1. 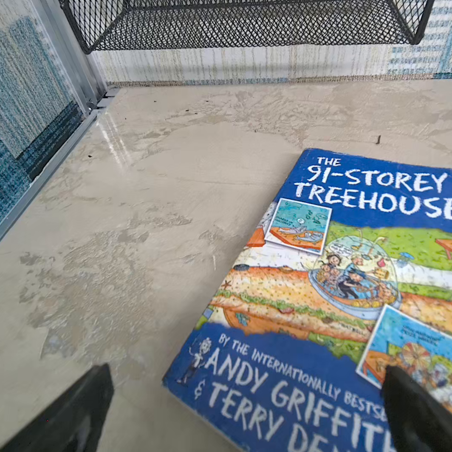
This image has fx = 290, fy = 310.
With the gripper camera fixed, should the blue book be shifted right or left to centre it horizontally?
left
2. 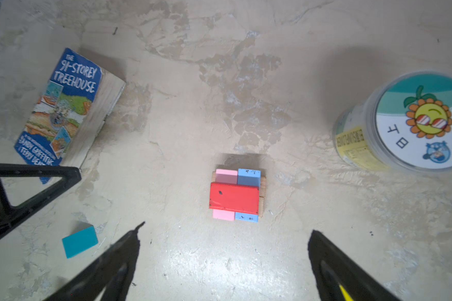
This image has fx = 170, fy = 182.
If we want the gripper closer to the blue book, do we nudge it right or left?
left
